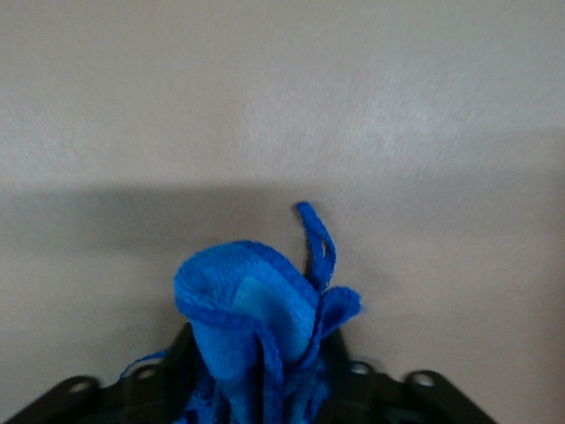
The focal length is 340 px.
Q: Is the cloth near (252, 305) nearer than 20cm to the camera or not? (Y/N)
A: Y
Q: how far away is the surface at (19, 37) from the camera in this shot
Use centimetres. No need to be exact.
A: 13cm
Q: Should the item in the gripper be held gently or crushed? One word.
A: Gently
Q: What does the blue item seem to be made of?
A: It seems to be made of a soft, fuzzy fabric.
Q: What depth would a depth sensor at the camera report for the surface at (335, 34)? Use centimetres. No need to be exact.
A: 14cm
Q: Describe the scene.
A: A black gripper at the bottom of the view is holding a bunched-up blue cloth with a loop sticking up. Behind it is a plain, pale greyish surface with soft shadows and a slight sheen.
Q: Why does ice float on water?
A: Ice floats because it is less dense than liquid water.
